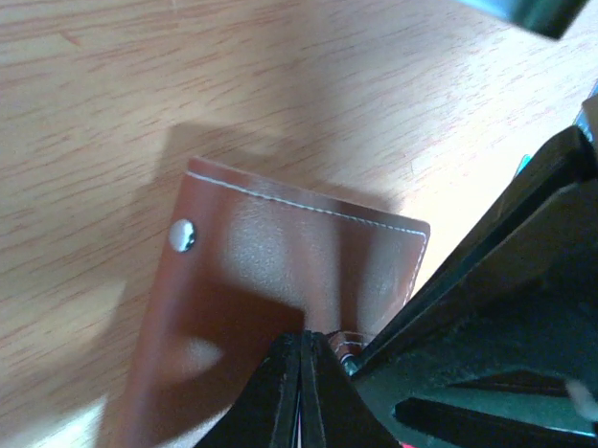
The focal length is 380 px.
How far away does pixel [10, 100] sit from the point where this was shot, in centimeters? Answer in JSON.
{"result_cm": 6.1}
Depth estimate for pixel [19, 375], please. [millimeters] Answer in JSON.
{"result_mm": 74}
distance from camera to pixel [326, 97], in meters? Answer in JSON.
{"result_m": 0.098}
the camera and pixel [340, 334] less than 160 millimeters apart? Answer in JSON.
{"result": true}
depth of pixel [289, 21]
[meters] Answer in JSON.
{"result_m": 0.086}
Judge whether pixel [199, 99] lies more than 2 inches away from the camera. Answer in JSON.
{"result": true}
